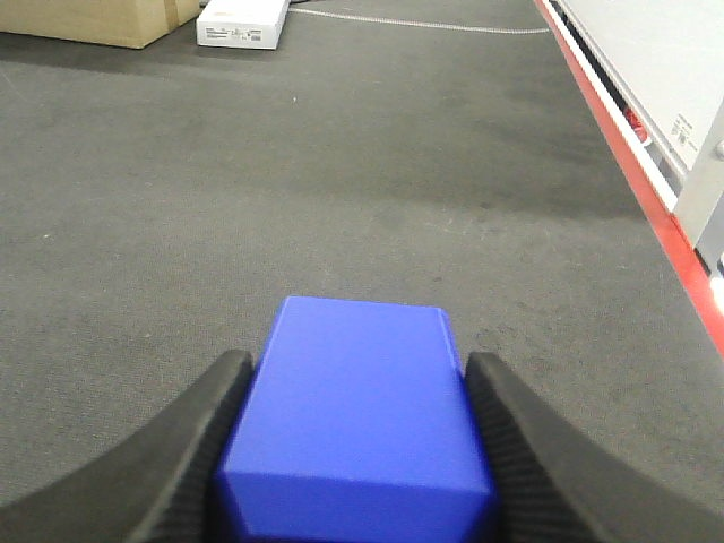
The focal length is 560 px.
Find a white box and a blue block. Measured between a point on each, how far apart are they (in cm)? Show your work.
White box: at (230, 23), depth ≈ 99.6 cm
Blue block: at (355, 447), depth ≈ 9.3 cm
Gap across the image ≈ 49.6 cm
Depth gap = 99.6 - 9.3 = 90.3 cm
Distance = sqrt(gap across the image^2 + depth gap^2) = sqrt(49.6^2 + 90.3^2) = 103.0 cm
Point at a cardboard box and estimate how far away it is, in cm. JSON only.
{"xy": [127, 23], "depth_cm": 95.9}
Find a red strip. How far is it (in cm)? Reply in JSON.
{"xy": [692, 276], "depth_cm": 55.6}
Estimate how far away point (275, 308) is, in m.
0.484
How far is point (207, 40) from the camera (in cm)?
101.1
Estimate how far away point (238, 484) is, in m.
0.086
